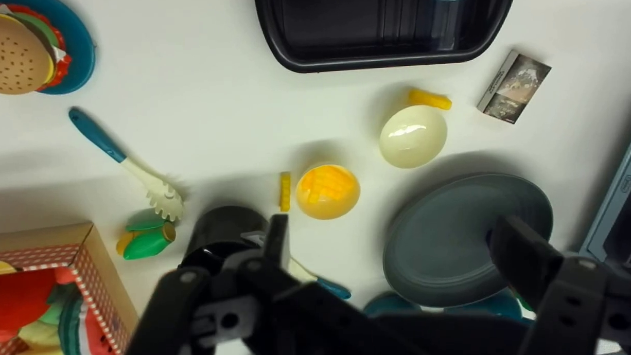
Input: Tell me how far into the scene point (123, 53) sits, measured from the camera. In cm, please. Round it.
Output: 39 cm.
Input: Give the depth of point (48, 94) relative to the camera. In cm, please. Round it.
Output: 40 cm.
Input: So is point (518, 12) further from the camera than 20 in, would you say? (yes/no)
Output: No.
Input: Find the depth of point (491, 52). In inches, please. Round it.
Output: 17 in.
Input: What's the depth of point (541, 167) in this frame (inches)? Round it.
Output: 21 in.
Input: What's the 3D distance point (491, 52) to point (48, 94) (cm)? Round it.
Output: 49 cm.
